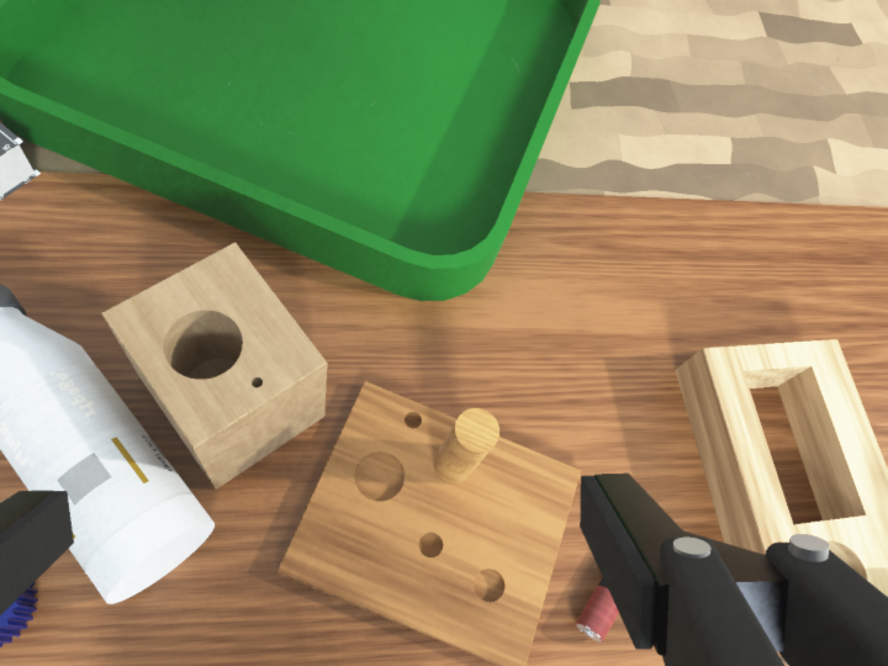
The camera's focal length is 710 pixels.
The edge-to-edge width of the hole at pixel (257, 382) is 5 millimeters.
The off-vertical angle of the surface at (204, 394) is 90°.
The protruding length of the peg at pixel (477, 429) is 59 millimeters.
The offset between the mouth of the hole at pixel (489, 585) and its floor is 5 millimeters.
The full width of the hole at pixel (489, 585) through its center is 15 millimeters.
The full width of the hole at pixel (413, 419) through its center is 9 millimeters.
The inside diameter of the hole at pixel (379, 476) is 24 millimeters.
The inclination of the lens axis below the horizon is 64°.
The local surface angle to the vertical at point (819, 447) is 0°.
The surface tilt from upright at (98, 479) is 89°.
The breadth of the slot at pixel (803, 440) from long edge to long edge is 42 millimeters.
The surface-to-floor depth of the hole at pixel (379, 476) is 5 millimeters.
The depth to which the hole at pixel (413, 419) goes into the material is 6 millimeters.
